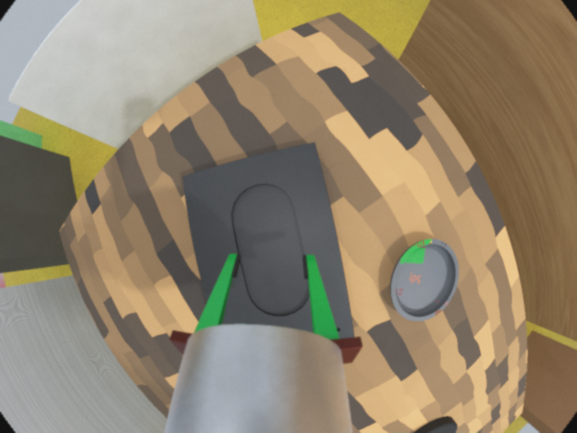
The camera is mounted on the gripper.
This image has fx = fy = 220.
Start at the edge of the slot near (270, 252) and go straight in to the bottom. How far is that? 4 millimeters
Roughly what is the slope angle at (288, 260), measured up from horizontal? 0°
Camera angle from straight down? 4°
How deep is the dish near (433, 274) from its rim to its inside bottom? 9 millimeters
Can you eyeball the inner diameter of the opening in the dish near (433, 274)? 68 millimeters
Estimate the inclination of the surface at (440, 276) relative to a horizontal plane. 0°
